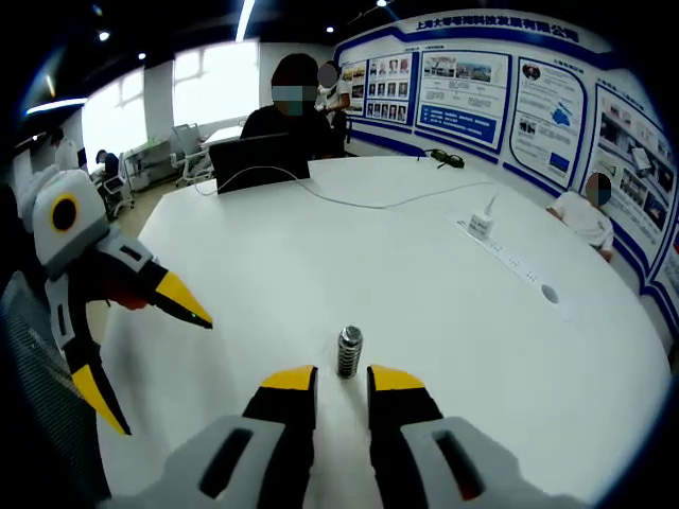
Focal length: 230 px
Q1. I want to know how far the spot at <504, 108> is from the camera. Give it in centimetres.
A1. 125

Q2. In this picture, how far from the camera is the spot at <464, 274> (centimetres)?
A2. 26

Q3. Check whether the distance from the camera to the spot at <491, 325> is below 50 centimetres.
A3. yes

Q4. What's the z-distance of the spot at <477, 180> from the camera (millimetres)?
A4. 665

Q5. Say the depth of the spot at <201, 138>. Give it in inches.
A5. 124

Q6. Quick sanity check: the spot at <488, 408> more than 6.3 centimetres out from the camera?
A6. yes

